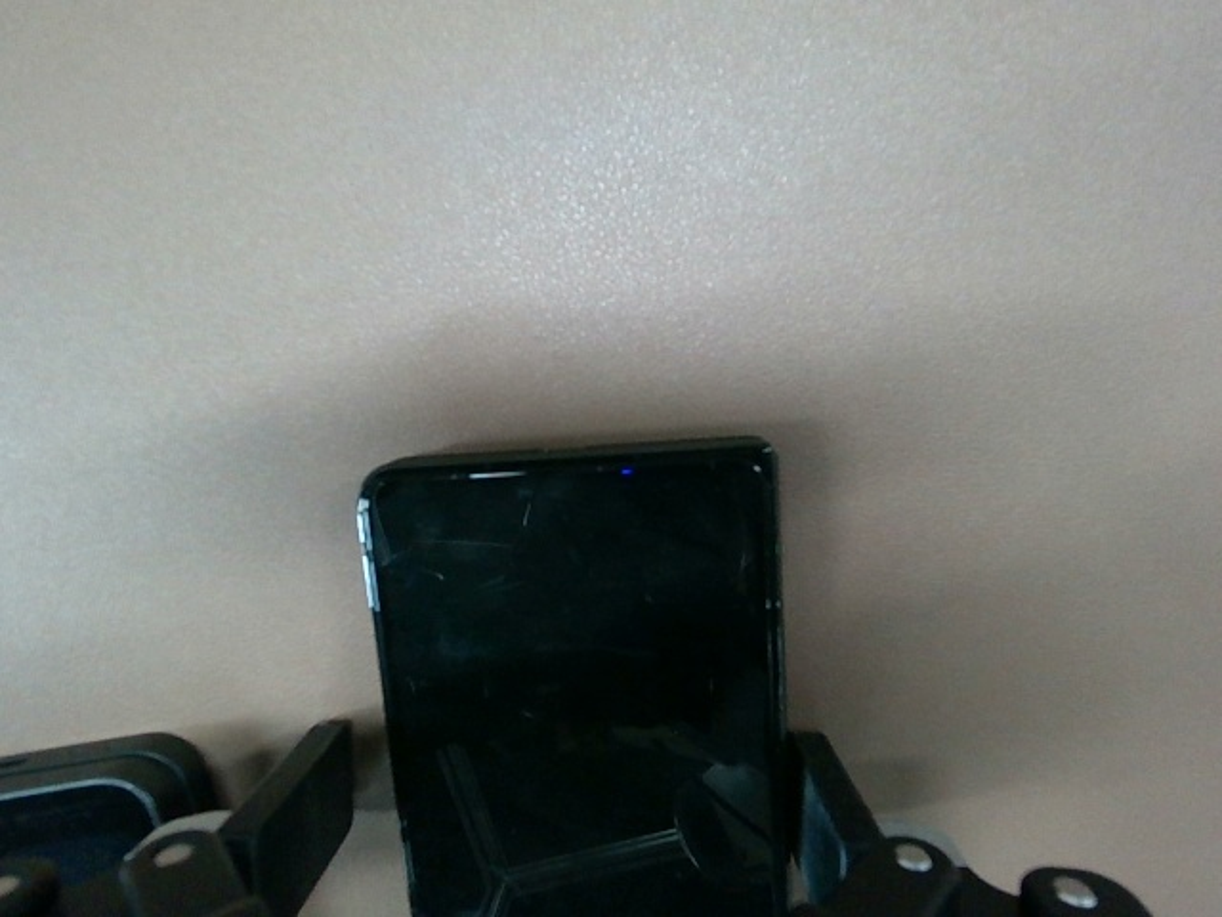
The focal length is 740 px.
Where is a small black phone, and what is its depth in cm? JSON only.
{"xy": [575, 602], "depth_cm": 12.0}
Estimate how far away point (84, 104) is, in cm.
12.2
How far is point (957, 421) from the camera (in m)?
0.130
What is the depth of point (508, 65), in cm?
12.0
